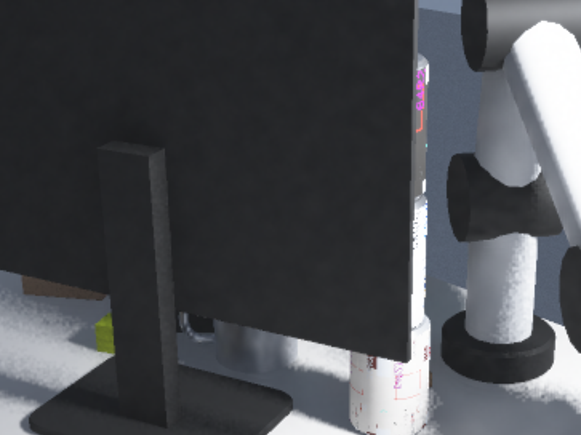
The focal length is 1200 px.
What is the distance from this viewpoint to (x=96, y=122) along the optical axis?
3.527 feet

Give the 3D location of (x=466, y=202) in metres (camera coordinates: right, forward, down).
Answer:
(0.169, 1.162, -0.014)

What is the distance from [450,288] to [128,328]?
0.47 m

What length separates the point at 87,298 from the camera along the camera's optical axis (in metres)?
1.42

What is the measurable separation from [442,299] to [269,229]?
43.4 cm

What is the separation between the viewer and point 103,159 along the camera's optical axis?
1051 mm

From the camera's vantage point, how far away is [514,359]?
3.934ft

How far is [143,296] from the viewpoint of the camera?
1.08 meters

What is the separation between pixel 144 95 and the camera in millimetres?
1039

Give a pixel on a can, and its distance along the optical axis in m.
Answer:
(391, 391), 1.094 m

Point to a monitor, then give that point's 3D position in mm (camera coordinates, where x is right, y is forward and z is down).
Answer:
(176, 167), at (-99, 1048, -44)

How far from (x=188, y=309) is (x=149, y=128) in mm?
172

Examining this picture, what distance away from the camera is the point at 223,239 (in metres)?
1.05

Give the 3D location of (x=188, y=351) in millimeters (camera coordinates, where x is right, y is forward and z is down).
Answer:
(-111, 1292, 145)

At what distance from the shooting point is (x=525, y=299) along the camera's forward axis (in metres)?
1.21
